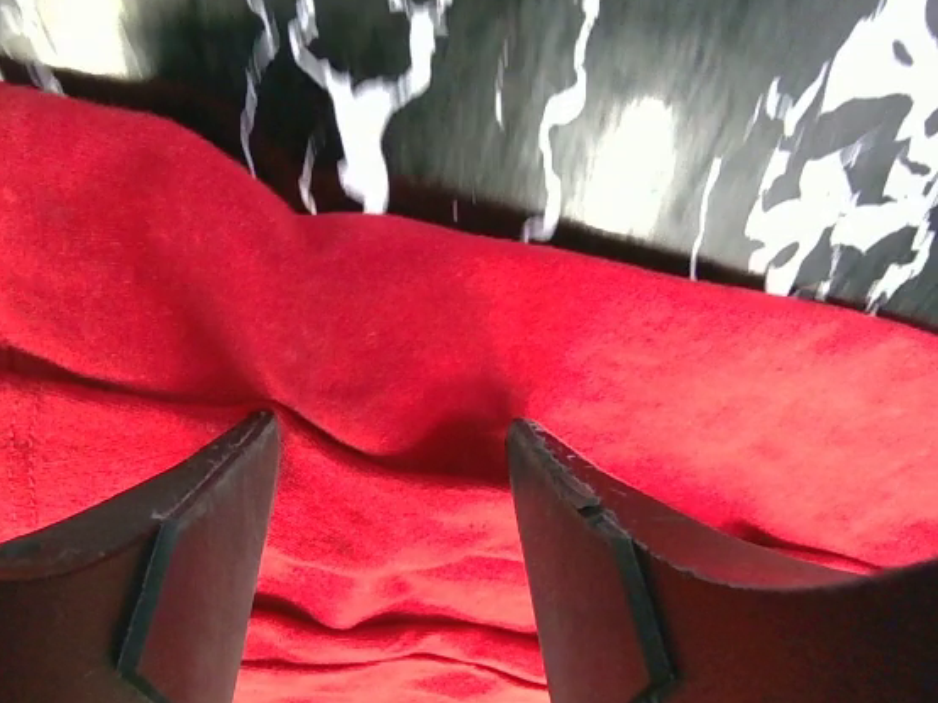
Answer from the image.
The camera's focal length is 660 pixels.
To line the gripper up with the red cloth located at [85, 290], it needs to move 5.6 centimeters left.
